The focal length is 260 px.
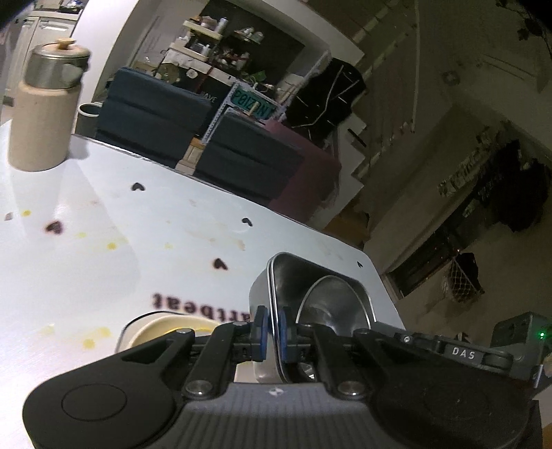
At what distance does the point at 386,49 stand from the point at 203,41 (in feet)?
4.76

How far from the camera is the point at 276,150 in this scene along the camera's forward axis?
3.065ft

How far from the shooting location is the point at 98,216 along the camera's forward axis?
0.35 m

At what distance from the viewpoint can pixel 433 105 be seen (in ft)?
6.73

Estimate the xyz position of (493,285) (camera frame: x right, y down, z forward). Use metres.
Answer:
(1.929, 0.294, 1.683)

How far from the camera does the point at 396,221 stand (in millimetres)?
2867

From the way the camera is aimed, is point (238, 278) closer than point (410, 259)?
Yes

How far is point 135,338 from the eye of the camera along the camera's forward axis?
0.22m

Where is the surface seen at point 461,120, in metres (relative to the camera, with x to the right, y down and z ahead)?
(2.109, -1.500, 2.094)

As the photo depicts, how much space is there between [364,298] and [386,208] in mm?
3193

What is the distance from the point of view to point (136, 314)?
0.30 meters

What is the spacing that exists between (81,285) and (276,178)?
0.87m

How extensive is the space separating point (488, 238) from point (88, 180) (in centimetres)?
280.6

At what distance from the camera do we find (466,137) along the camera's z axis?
2053 millimetres

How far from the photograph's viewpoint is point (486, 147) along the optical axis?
1453mm

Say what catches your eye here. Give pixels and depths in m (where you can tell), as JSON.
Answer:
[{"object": "metal lid", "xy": [57, 66]}, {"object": "square metal tray", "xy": [276, 287]}, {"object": "staircase", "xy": [397, 104], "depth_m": 1.856}, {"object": "round metal bowl", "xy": [328, 304]}, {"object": "cream bowl", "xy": [166, 332]}, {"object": "cluttered shelf", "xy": [204, 45], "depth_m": 1.410}]

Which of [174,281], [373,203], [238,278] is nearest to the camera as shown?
[174,281]

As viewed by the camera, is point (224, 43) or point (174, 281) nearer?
point (174, 281)
